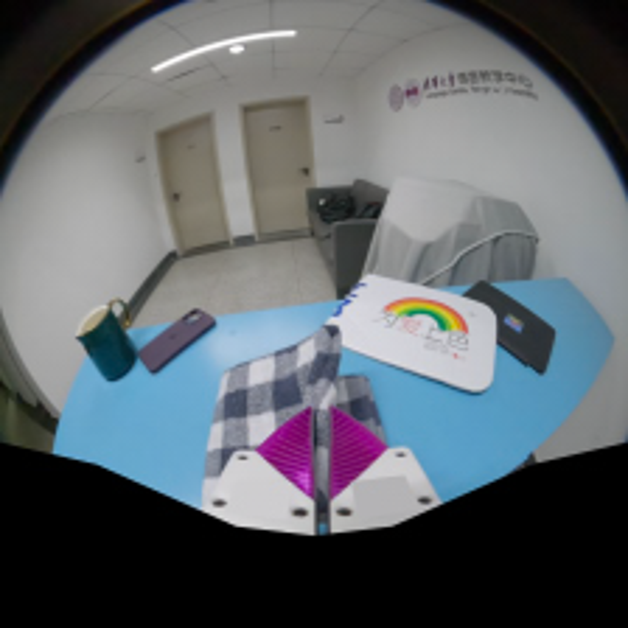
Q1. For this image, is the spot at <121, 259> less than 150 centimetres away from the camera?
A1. No

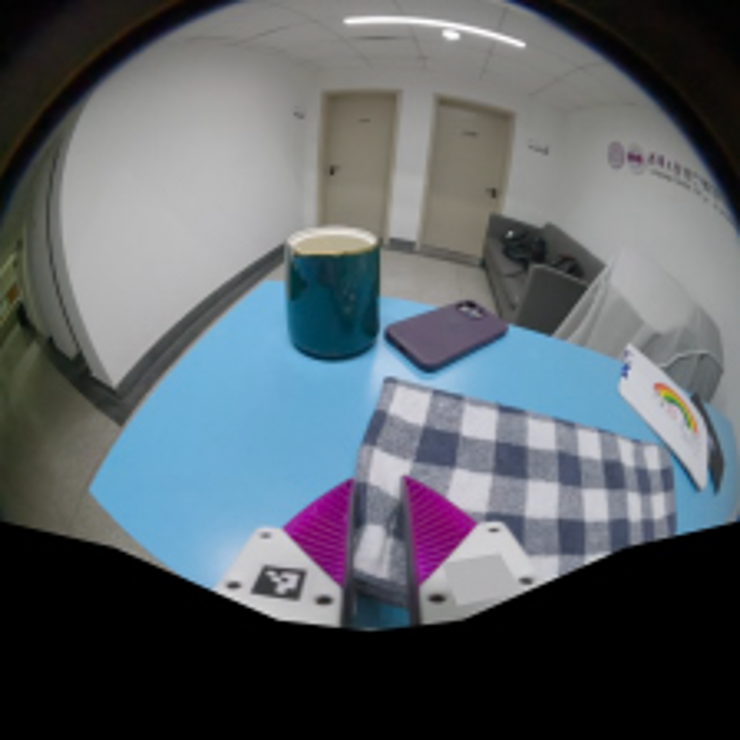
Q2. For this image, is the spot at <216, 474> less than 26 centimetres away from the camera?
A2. Yes

